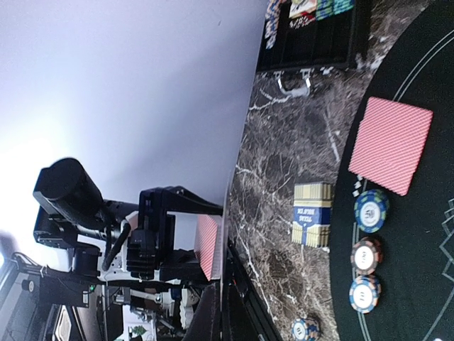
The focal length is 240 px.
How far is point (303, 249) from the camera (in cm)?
35.7
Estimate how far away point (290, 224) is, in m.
0.40
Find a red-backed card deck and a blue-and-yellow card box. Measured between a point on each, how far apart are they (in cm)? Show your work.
Red-backed card deck: pixel (393, 131), depth ≈ 20.9 cm
Blue-and-yellow card box: pixel (313, 200), depth ≈ 32.2 cm
Gap in the image plane ≈ 9.7 cm
Depth gap = 32.2 − 20.9 = 11.3 cm
Total distance = √(gap in the image plane² + depth gap²) = √(9.7² + 11.3²) = 14.9 cm
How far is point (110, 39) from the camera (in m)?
0.53
